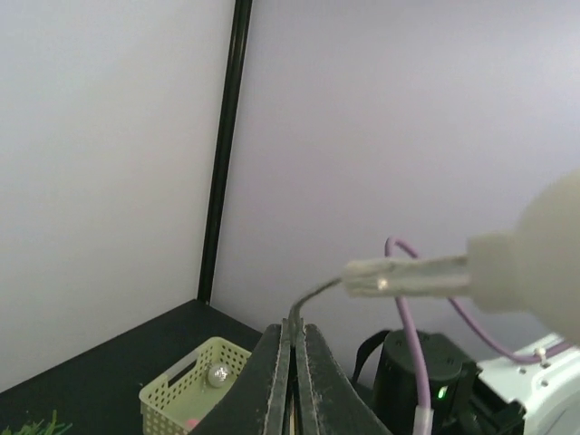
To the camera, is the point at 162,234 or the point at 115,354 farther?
the point at 162,234

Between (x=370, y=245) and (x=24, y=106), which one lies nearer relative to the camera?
(x=24, y=106)

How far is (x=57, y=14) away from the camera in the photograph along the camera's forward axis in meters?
0.53

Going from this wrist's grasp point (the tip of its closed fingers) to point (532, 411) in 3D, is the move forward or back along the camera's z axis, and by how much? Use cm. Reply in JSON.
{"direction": "forward", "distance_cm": 20.6}

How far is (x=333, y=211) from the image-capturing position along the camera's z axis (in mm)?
832

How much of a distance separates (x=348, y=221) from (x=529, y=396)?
0.54 m

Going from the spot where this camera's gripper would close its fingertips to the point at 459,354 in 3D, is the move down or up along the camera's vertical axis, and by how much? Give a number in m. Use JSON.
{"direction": "down", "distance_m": 0.071}

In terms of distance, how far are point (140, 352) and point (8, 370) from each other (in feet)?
0.76

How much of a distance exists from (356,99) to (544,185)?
15.51 inches

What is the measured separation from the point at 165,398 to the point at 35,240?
35.4cm

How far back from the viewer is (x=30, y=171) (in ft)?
1.85

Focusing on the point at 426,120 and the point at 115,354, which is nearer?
the point at 426,120

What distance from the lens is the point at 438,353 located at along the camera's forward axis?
0.27 metres

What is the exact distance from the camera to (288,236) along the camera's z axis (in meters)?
0.91

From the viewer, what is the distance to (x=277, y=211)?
90.9 centimetres

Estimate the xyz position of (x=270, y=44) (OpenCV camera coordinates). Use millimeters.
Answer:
(-51, -417, 843)

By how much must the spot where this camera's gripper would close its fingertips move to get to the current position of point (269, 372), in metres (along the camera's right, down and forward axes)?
(-0.005, -0.005, -0.031)

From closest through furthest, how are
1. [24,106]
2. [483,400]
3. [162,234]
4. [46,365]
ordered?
[483,400]
[24,106]
[46,365]
[162,234]

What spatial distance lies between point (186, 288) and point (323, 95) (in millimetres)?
635

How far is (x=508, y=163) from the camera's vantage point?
64.7 centimetres

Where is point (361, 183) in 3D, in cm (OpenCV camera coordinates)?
(15.4, -8.1, 79.1)

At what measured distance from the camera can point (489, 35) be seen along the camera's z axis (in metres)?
0.63

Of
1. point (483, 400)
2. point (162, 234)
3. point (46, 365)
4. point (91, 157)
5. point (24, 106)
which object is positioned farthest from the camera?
point (162, 234)

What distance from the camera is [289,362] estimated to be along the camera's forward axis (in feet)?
0.24

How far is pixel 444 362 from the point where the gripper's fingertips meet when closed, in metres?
0.21

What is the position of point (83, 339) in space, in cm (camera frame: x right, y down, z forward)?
(-44.7, 25.7, 75.5)

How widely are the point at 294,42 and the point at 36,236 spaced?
65.7cm
